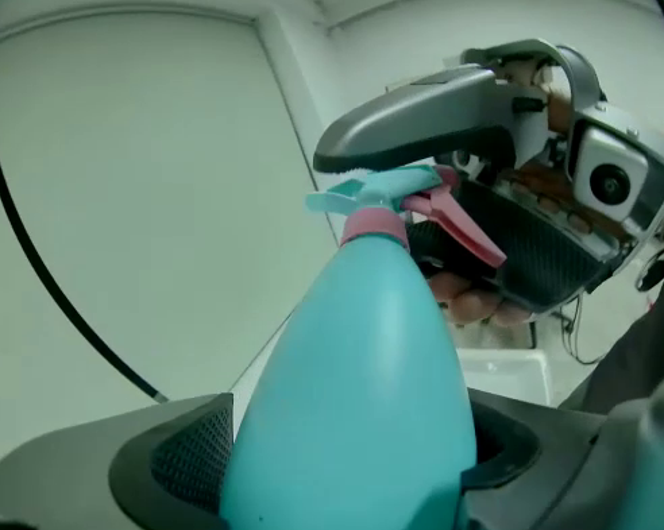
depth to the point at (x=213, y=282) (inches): 37.3
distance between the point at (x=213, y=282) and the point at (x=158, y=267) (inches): 10.9
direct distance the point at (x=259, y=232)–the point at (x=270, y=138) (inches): 27.8
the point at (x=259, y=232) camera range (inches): 48.1
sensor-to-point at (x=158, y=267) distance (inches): 28.7
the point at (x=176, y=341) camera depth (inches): 29.6
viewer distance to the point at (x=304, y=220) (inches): 62.9
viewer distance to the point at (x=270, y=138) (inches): 52.0
